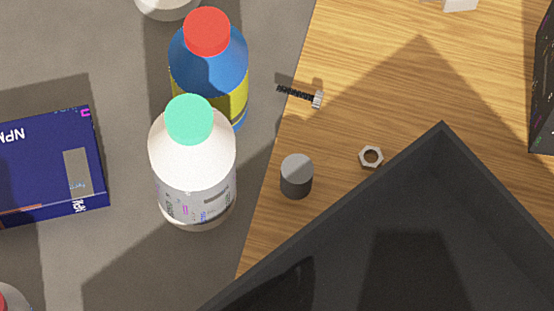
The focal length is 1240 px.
Q: The point at 43,308 — depth?
A) 544 millimetres
B) 860 millimetres
A: B)
Q: The point at 35,76 — depth?
A) 1802 millimetres
B) 925 millimetres
A: B)
Q: The point at 271,271 — depth?
A) 1653 millimetres
B) 201 millimetres
C) 819 millimetres
D) 406 millimetres
A: C)
Q: The bolt at 304,95 — depth?
A) 1693 millimetres
B) 913 millimetres
A: B)
